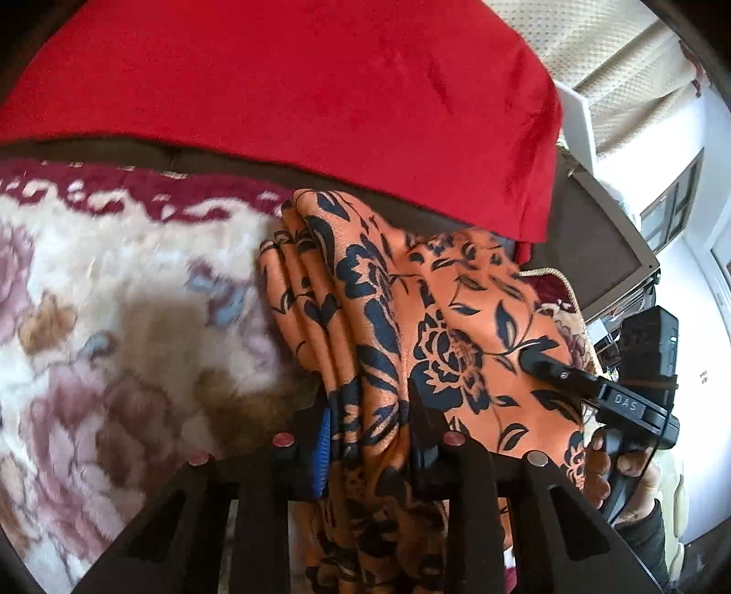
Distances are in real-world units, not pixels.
Query: Can you measure point (233, 87) to point (178, 315)? Roughly is fine.
Result: About 264 millimetres.
Query: Estimate depth: point (231, 267). Roughly is fine.
Result: Its depth is about 190 millimetres.
Query: How far off is point (183, 336) from whoever took this picture? Roughly is fine.
Result: 147 millimetres, roughly.
Query: Tell me how far into the scene point (176, 371) sits, measured from the camera. Roughly is fine.
Result: I'd say 135 millimetres.
Query: If I'm looking through this camera, how far away is point (165, 351)? Roughly is fine.
Result: It's about 136 millimetres away.
